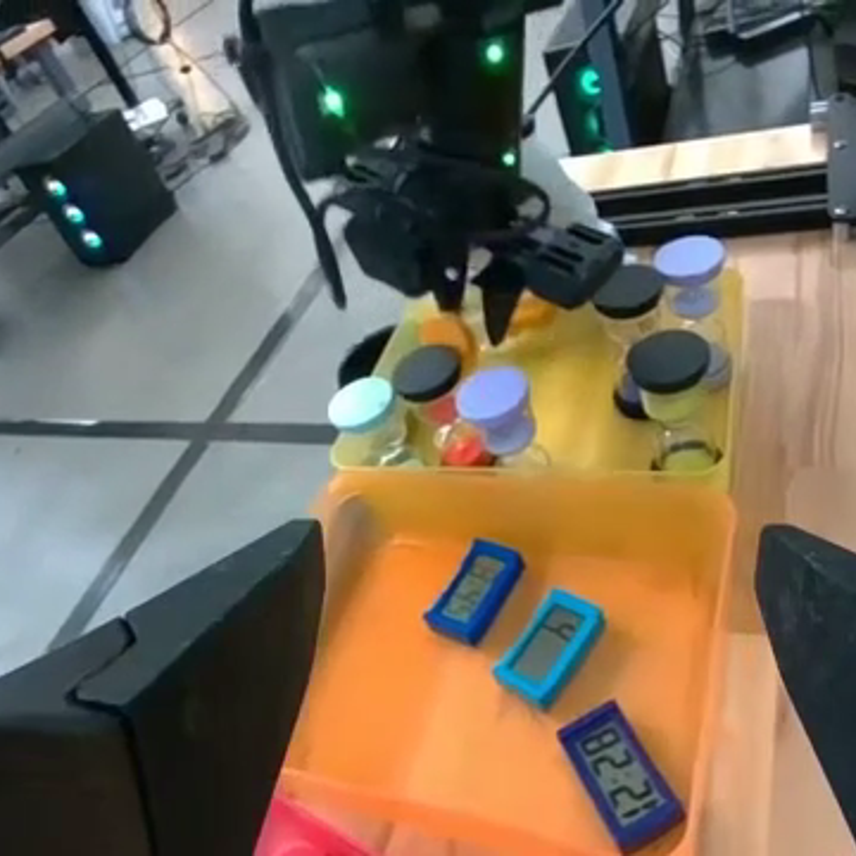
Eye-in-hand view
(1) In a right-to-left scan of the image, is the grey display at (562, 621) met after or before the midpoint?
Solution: before
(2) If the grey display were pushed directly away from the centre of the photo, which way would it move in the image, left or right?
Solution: right
